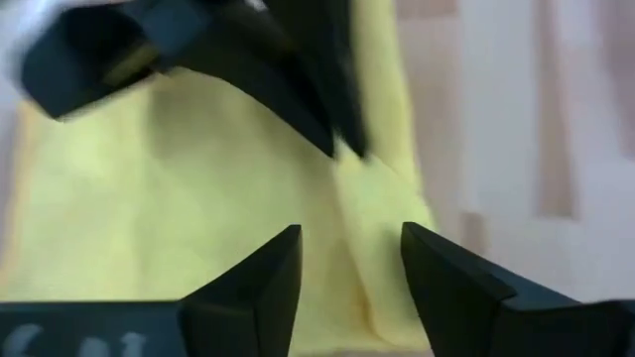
Question: Does the end effector need a leftward or rightward shift to align with the yellow cloth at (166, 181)?
Answer: Pretty sure it's left.

Question: How far should the end effector advance along its axis to be level with the yellow cloth? Roughly is fine.
Answer: The yellow cloth: 54 millimeters.

